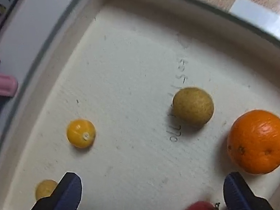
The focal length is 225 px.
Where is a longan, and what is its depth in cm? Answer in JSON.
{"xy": [192, 107], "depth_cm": 13.4}
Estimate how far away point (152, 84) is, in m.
0.167
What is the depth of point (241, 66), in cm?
14.8
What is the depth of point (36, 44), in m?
1.021
